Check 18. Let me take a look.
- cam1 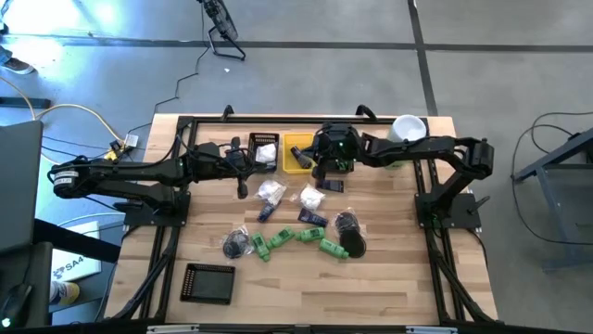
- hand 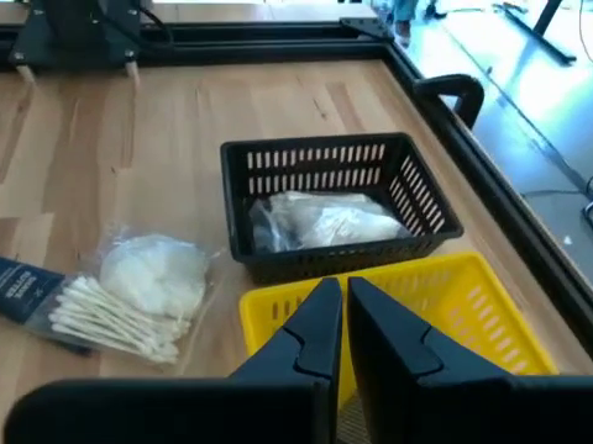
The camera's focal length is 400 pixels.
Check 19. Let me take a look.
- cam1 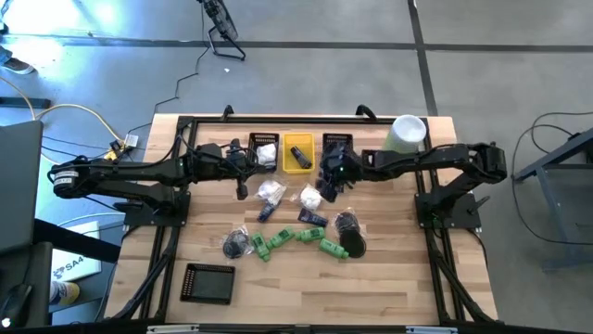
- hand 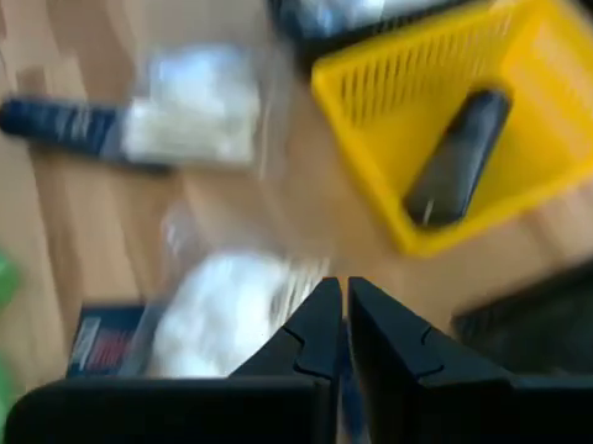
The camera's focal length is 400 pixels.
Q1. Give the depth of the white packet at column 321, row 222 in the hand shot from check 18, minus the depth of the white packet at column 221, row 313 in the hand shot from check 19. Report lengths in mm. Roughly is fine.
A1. 73mm

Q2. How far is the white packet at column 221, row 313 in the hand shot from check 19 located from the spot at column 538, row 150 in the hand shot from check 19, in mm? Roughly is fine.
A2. 215mm

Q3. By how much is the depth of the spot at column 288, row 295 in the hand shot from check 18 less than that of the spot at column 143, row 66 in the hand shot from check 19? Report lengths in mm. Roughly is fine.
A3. 65mm

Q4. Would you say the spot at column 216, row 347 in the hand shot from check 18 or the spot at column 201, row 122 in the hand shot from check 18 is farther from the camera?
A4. the spot at column 201, row 122 in the hand shot from check 18

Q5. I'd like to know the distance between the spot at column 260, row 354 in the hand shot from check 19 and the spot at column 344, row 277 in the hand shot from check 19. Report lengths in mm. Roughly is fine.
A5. 163mm

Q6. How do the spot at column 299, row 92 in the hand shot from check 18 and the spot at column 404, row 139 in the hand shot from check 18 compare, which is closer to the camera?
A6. the spot at column 404, row 139 in the hand shot from check 18

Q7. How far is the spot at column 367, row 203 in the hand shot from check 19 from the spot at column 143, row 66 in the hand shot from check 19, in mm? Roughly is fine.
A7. 190mm

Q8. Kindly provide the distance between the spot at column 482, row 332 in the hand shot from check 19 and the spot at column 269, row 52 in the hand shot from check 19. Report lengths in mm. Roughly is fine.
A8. 230mm

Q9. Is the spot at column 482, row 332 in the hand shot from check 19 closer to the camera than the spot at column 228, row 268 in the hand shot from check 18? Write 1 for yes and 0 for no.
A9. 1

